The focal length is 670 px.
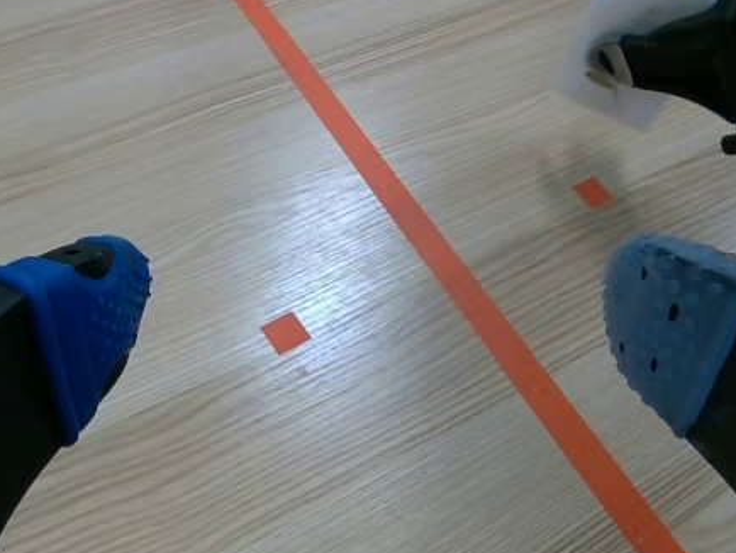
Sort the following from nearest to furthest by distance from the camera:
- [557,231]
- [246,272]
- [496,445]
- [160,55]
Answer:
[496,445]
[246,272]
[557,231]
[160,55]

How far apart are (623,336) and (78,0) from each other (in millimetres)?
508

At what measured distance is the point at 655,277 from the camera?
0.108 m

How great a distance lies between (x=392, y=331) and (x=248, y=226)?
10.6 cm

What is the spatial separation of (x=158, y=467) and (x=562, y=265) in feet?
0.817

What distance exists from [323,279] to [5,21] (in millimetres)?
323

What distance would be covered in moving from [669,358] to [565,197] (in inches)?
13.21

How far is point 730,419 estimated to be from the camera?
0.316ft

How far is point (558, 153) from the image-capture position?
0.447 meters

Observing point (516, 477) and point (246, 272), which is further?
point (246, 272)

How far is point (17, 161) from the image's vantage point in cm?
40.1

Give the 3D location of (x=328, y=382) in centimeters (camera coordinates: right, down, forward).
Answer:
(-2.1, 5.4, 34.6)

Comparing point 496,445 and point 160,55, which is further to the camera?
point 160,55

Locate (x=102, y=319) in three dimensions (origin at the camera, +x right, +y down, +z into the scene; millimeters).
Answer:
(-42, 7, 102)

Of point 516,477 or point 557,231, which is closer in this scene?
point 516,477

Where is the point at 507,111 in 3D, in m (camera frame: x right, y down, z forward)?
(0.096, -0.115, 0.463)

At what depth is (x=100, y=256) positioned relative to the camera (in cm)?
10.4

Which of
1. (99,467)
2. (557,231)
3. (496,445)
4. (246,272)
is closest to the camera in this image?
(99,467)

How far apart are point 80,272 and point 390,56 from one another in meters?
0.420

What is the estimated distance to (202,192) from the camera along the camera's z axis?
0.403m

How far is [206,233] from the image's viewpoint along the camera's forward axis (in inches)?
15.25

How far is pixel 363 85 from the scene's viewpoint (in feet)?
1.524

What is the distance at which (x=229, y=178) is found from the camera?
41.0 cm
